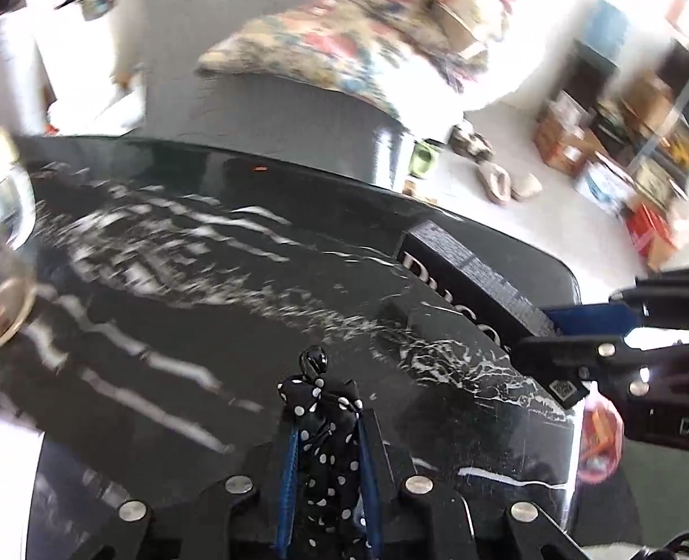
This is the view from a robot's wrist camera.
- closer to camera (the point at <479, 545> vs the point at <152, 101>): point at <479, 545>
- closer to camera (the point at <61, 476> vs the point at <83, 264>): point at <61, 476>
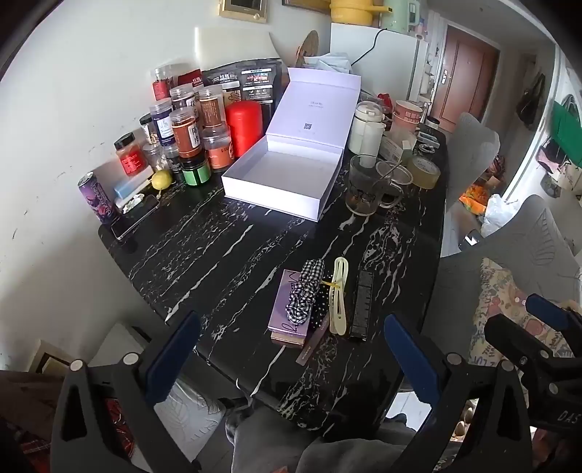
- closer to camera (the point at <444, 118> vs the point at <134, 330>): point at <134, 330>
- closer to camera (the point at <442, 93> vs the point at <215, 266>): point at <215, 266>
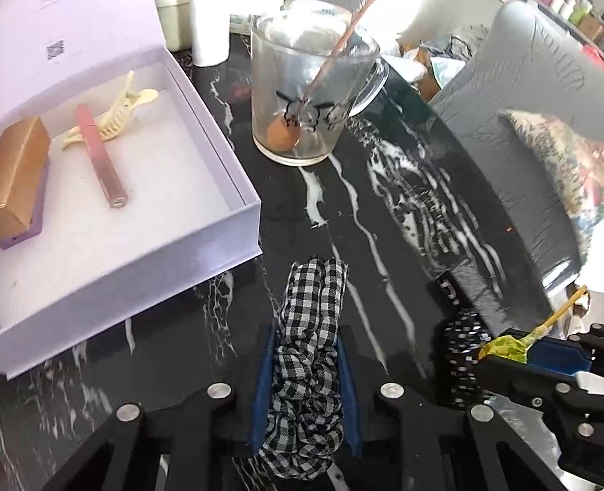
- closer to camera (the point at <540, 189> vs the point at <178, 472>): point at <178, 472>
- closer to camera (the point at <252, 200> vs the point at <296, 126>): point at <252, 200>
